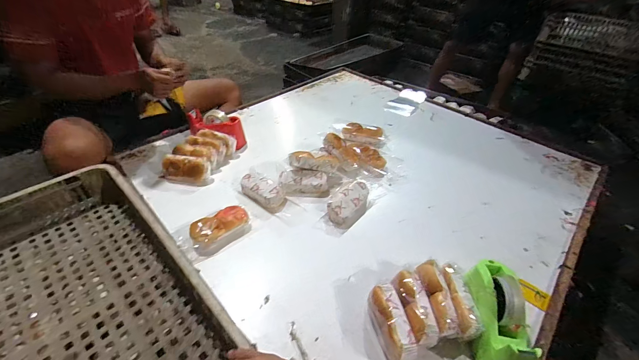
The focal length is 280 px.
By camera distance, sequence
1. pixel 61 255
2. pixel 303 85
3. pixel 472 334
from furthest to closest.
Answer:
1. pixel 303 85
2. pixel 61 255
3. pixel 472 334

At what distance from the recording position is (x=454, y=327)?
0.49 m

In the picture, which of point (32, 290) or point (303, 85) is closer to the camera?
point (32, 290)

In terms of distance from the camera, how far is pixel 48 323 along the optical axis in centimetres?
46.6

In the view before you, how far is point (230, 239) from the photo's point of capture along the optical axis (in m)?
0.68

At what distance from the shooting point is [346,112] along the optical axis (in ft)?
4.22

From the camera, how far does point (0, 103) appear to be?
1271mm

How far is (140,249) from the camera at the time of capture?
0.57m

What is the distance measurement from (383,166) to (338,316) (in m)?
0.51

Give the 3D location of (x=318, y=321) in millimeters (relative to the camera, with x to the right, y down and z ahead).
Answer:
(-2, 277, 541)

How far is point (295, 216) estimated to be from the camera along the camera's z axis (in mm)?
744

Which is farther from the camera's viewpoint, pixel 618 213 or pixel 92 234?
pixel 92 234

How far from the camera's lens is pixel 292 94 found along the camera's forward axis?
135.6cm

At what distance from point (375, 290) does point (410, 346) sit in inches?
4.12

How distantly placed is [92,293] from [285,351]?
1.213 feet

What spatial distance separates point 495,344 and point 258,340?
0.41 m

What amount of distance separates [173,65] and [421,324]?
102.9 cm

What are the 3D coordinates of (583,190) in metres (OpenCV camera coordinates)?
(0.805, 0.031, 0.843)

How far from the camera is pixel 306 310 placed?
0.56m

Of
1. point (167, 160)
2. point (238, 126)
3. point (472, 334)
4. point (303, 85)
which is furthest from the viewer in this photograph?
point (303, 85)

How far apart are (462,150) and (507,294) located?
65.7 cm

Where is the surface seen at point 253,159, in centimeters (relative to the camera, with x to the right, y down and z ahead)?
(-21.3, -6.7, 89.5)

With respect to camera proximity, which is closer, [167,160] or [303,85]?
[167,160]
